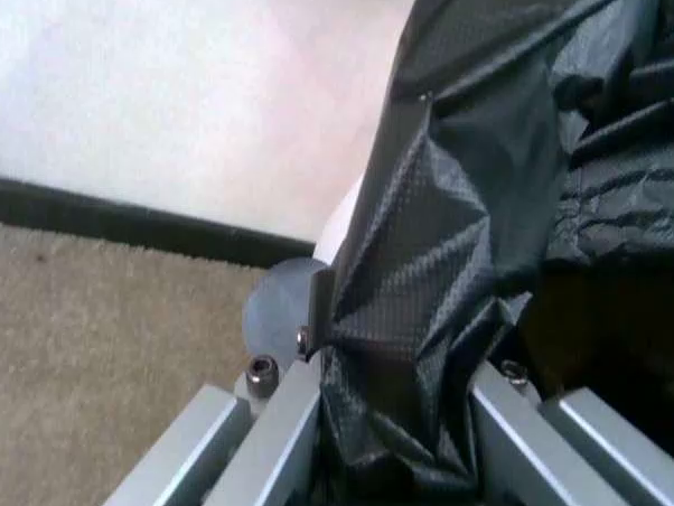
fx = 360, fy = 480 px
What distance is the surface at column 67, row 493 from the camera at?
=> 0.314m.
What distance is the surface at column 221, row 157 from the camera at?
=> 0.416m.
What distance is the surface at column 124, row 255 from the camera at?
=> 0.445m.
